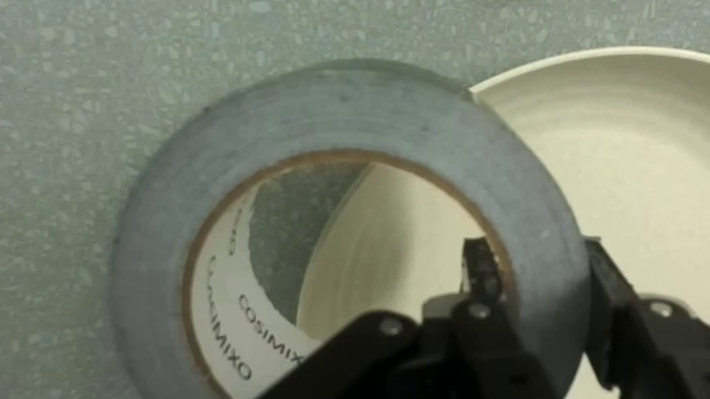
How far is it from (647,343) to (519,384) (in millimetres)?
33

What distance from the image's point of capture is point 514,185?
0.140m

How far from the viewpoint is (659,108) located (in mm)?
235

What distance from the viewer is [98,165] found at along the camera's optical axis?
26.5 cm

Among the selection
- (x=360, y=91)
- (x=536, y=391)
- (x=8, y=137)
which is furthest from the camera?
(x=8, y=137)

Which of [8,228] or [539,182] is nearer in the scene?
[539,182]

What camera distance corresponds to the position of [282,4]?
0.236m

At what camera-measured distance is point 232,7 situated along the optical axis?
23.8 centimetres

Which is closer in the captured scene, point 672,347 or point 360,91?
point 672,347

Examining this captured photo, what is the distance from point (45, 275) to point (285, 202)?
111mm

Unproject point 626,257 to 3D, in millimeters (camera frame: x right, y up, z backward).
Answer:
(124, -27, -273)

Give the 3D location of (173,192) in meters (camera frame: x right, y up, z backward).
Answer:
(-0.040, 0.002, -0.144)

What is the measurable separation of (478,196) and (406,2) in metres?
0.121

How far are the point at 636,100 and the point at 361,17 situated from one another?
0.368ft

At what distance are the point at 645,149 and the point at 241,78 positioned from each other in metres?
0.168

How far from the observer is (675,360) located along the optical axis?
0.319ft

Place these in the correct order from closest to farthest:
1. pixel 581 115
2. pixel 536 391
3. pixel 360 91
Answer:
pixel 536 391, pixel 360 91, pixel 581 115

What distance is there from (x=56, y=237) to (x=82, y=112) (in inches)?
2.33

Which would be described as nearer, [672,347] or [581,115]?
[672,347]

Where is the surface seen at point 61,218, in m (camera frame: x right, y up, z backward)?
(-0.123, -0.008, -0.275)

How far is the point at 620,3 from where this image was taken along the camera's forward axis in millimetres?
234

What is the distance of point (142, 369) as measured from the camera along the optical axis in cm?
15.5

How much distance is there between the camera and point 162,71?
9.78 inches
